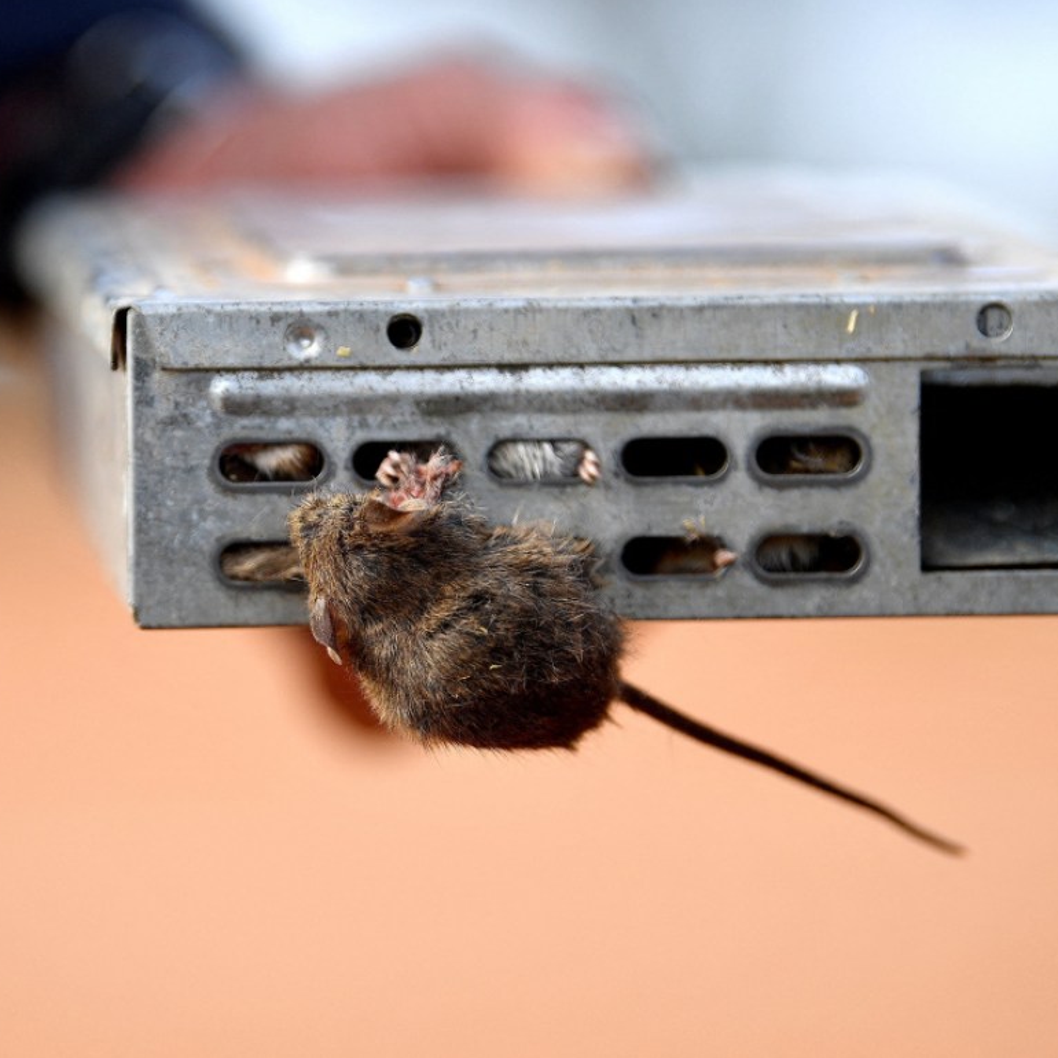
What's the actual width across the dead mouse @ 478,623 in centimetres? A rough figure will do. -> 3
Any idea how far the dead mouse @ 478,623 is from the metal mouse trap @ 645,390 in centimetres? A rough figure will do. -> 4
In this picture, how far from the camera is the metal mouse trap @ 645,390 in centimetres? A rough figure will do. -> 45
